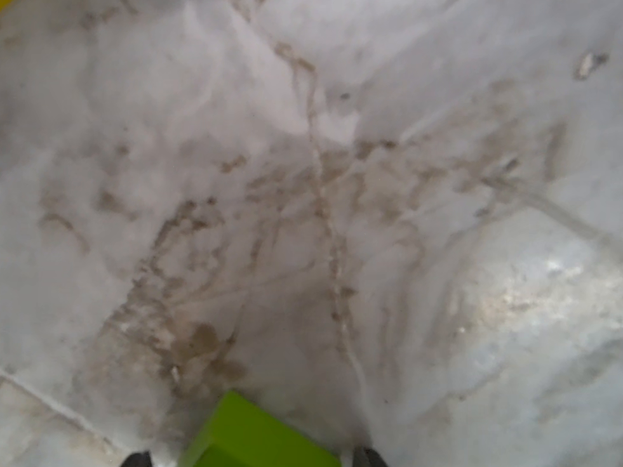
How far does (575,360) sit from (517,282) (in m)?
0.019

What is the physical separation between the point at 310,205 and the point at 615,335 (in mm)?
58

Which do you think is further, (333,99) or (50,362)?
(50,362)

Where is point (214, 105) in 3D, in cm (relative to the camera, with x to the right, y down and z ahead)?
(-1.7, -2.1, 7.4)

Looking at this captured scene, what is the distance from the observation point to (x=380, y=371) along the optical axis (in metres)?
0.090

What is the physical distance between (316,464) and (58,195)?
0.076 metres

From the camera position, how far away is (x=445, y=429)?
9.4cm

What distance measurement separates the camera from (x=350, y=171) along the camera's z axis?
0.252 feet

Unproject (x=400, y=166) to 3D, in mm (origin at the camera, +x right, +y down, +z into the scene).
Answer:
(15, -11, 76)

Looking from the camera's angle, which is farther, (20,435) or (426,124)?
(20,435)

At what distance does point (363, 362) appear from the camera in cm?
9.0

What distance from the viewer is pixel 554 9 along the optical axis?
6.7cm

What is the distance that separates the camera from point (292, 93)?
73 millimetres

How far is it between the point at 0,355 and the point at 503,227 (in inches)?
4.55

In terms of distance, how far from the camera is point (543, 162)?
0.243 feet

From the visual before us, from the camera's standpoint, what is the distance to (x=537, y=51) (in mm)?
69

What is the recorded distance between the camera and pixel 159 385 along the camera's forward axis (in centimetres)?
9.6

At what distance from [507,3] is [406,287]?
0.149ft

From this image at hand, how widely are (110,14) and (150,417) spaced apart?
0.083 m

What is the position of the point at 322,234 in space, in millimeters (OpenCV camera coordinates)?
(1, 0, 81)

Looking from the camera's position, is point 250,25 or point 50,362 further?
point 50,362
